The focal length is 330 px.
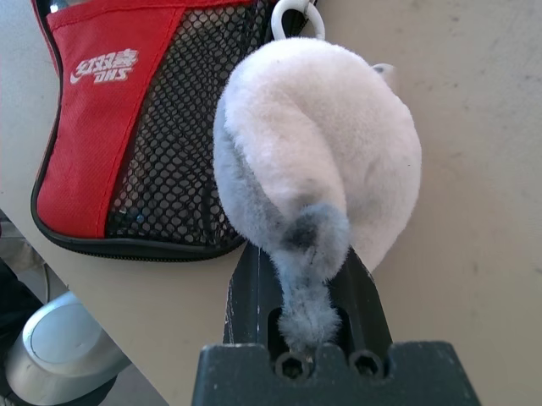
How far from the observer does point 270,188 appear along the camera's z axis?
3.10 inches

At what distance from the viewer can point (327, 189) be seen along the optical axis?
3.17 inches

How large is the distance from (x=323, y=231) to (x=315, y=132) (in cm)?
2.5

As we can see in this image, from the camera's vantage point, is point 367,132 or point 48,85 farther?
point 48,85

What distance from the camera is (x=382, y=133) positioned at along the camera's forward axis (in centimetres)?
9.0

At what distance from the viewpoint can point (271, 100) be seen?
0.080m

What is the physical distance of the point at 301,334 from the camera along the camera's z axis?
0.249 ft

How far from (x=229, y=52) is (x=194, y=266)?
95 mm

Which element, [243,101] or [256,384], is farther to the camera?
[243,101]

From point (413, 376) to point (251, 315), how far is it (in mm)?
35

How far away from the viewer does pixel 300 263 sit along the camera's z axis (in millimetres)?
79

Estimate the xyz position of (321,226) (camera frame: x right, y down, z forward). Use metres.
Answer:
(0.013, 0.005, 0.078)

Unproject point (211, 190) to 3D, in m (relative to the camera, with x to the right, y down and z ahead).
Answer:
(-0.022, -0.005, 0.130)

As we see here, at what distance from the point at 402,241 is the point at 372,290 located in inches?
2.60

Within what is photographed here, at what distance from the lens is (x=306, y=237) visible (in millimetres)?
78

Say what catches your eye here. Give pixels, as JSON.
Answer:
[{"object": "white clip", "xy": [294, 14]}]

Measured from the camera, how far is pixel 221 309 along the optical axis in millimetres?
148

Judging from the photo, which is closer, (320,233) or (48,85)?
(320,233)
